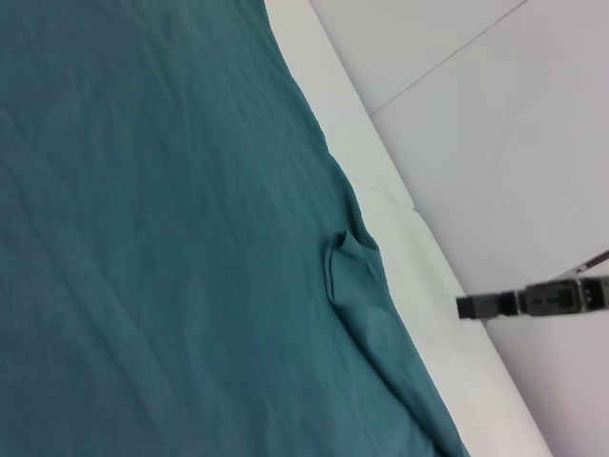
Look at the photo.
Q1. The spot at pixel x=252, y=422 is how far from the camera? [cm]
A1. The spot at pixel x=252, y=422 has a depth from the camera of 30.7cm.

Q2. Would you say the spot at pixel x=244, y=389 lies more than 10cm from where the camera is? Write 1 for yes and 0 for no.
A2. 1

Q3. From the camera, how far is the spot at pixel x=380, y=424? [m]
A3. The camera sees the spot at pixel x=380, y=424 at a depth of 0.416m.

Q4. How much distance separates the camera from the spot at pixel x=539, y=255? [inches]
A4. Measured from the camera, the spot at pixel x=539, y=255 is 31.6in away.

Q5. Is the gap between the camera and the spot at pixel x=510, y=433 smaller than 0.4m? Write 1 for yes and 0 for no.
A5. 0

